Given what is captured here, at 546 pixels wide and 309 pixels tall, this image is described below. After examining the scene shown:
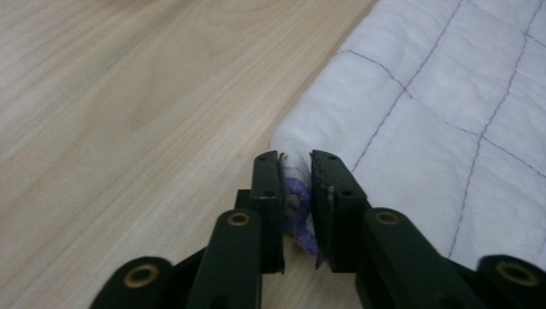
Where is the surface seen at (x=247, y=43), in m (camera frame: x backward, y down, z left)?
(-0.155, -0.062, 0.014)

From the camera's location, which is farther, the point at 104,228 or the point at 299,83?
the point at 299,83

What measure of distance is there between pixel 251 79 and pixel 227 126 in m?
0.03

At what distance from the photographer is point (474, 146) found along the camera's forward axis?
13.4 centimetres

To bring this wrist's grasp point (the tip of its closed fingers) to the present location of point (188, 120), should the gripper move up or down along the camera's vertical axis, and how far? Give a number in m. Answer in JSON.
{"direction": "up", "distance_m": 0.023}

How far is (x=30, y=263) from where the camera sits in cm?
9.9

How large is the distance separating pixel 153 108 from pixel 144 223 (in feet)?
0.17

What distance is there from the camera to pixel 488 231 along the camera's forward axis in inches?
4.86

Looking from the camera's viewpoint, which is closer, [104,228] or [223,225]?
[223,225]

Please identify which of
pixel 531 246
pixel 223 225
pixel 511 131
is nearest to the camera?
pixel 223 225

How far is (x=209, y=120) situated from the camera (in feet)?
0.43

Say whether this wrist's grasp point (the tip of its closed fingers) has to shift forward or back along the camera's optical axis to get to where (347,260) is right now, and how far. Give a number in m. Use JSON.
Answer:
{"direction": "back", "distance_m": 0.039}

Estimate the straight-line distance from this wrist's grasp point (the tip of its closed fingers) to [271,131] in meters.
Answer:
0.03

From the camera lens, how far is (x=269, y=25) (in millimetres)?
162

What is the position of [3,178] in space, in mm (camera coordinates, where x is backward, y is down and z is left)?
(-109, 9, 106)

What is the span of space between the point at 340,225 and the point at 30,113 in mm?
139

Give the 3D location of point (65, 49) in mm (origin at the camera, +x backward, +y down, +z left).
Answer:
(-138, -52, 104)

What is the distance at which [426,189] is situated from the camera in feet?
0.35

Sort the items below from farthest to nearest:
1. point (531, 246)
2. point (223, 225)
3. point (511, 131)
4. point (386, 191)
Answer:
point (511, 131) > point (531, 246) > point (386, 191) > point (223, 225)

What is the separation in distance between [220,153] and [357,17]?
0.12m

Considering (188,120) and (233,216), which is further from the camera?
(188,120)

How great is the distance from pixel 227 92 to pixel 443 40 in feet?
0.45

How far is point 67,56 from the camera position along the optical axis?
0.14m

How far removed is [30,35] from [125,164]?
0.09 meters

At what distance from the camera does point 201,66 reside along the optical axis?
0.472 ft

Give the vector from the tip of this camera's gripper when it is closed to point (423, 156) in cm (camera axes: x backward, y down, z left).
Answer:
(-0.3, -0.7, -5.3)

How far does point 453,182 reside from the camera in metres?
0.12
